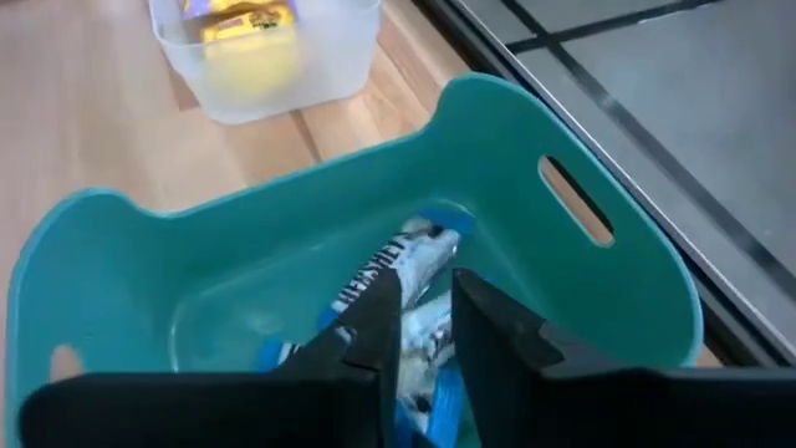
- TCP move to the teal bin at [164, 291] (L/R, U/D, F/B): Left 117 mm, down 39 mm and forward 66 mm
